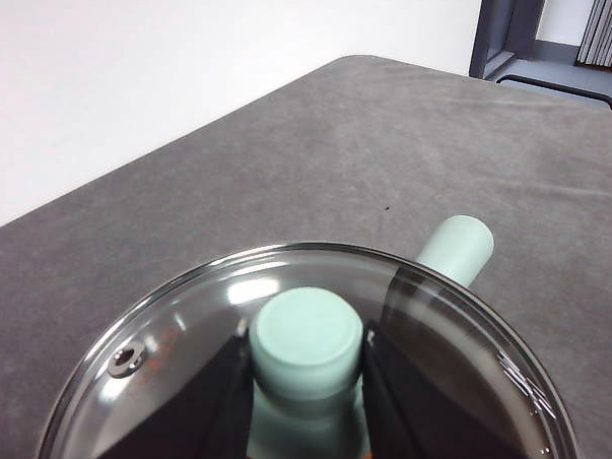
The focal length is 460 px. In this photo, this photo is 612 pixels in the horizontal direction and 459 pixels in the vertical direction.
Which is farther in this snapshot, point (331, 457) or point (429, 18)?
point (429, 18)

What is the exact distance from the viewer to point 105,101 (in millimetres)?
502

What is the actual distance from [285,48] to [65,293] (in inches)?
19.30

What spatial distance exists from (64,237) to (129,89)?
0.18m

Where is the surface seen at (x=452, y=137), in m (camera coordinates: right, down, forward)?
(0.185, -0.117, 0.586)

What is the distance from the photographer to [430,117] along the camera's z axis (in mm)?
632

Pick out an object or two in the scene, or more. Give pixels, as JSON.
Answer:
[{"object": "clear-glass lid", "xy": [179, 340]}]

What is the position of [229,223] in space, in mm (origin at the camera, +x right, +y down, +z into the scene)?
(-75, -6, 455)

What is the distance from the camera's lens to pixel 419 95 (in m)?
0.69

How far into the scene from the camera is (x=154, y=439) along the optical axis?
2.89 inches

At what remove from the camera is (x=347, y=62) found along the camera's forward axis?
2.648 ft

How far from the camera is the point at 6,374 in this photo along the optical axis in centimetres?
32.5

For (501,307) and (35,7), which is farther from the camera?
(35,7)

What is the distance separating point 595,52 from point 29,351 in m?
3.41

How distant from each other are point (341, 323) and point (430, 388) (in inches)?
1.29

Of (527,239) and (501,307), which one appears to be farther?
(527,239)

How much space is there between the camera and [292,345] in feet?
0.36

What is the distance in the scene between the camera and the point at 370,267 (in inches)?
7.66
